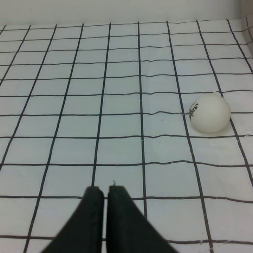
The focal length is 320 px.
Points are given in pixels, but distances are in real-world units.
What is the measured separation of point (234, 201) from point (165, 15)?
35.3 cm

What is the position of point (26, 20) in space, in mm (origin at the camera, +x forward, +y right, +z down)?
(531, -170, -181)

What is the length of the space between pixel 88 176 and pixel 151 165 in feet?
0.20

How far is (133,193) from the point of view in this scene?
0.28m

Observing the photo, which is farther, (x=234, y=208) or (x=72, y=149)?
(x=72, y=149)

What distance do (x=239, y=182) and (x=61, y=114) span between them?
7.92 inches

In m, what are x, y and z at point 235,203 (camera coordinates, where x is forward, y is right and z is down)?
(0.275, 0.090, 0.064)

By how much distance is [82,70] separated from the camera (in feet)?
1.42

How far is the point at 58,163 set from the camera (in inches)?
12.20

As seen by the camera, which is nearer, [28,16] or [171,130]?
[171,130]

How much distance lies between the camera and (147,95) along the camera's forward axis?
0.39 meters

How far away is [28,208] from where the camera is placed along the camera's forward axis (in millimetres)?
273

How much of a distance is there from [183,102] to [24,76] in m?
0.21

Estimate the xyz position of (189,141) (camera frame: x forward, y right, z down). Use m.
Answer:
(0.330, 0.064, 0.016)

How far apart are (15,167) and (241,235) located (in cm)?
21.1

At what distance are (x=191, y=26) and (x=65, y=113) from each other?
0.27 metres

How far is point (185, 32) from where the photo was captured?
0.51 meters

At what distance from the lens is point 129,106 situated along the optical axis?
1.230ft

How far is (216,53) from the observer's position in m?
0.46

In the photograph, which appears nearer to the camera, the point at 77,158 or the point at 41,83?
the point at 77,158

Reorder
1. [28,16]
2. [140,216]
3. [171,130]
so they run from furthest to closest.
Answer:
1. [28,16]
2. [171,130]
3. [140,216]

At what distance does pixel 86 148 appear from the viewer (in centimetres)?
32.5

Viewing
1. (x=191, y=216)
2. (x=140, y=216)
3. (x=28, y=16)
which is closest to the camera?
(x=140, y=216)
